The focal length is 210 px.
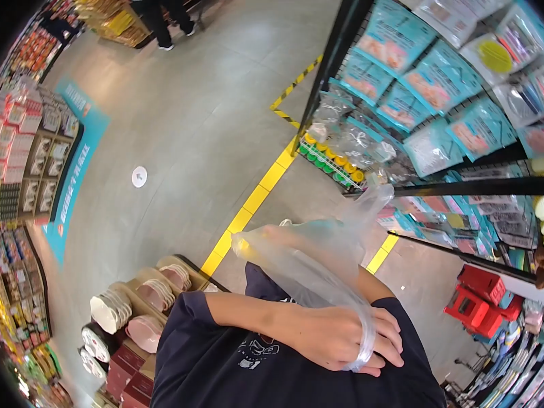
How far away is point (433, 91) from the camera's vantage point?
0.299 metres

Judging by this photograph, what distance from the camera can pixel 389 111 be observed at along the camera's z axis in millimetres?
501

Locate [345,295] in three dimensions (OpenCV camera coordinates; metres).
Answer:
(0.082, 0.104, 0.210)

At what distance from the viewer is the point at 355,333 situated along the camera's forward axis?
0.157m

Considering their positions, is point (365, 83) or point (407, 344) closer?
point (407, 344)

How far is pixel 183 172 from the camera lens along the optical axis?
158.2 cm

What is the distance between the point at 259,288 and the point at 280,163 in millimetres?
1208

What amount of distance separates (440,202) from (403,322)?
0.548 meters

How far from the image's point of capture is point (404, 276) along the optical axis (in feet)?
5.121

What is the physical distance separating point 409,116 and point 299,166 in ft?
3.566

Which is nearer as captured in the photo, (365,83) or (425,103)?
(425,103)

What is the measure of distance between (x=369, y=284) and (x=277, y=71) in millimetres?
1769

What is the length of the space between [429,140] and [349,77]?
0.306 m

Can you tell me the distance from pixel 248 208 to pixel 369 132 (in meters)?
1.107

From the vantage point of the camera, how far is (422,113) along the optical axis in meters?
0.422

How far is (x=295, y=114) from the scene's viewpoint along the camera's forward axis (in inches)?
60.53

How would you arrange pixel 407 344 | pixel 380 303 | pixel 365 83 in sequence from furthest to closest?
1. pixel 365 83
2. pixel 380 303
3. pixel 407 344

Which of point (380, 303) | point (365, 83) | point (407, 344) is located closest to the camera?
point (407, 344)

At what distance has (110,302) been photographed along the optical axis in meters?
0.641

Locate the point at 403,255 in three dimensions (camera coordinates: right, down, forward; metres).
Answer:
(1.157, 0.456, 1.547)

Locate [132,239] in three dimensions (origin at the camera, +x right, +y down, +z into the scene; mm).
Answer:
(-1337, 322, 1652)

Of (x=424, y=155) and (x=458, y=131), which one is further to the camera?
(x=424, y=155)

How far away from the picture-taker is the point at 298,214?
5.124ft
